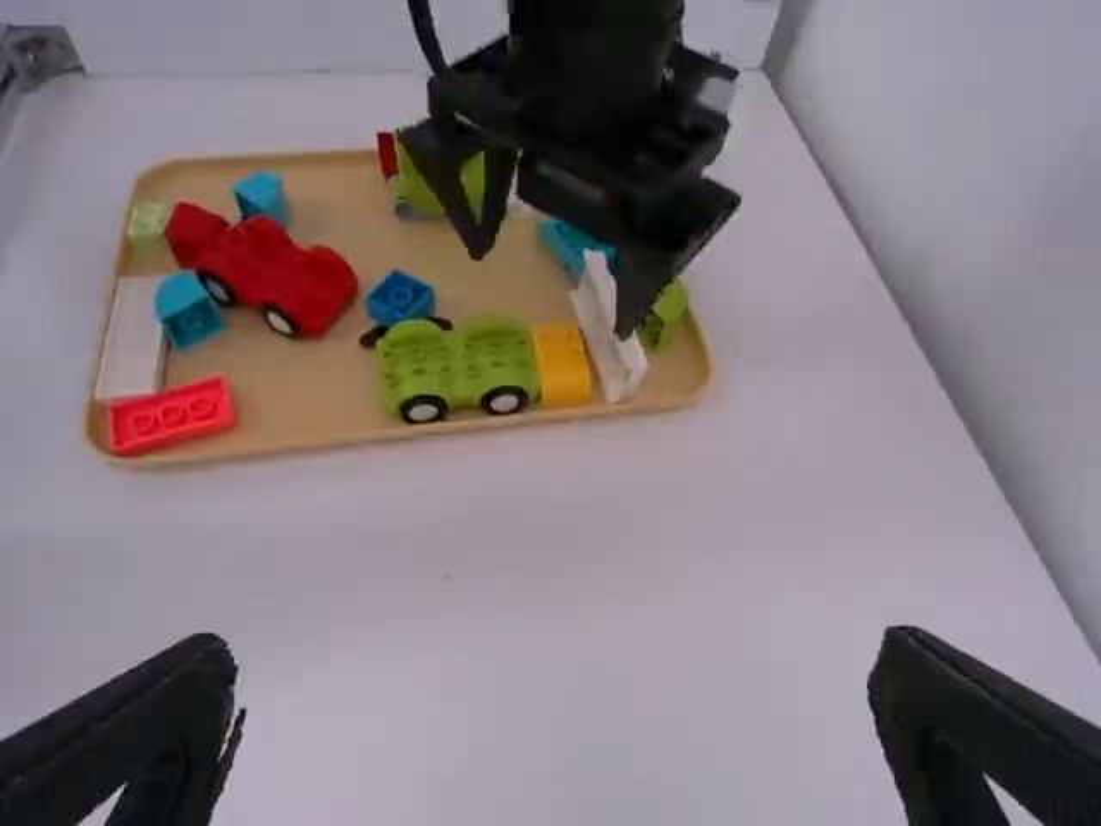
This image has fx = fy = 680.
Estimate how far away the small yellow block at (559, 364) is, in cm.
43.9
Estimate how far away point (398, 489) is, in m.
0.388
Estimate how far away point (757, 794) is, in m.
0.318
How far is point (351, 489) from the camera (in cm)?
38.6
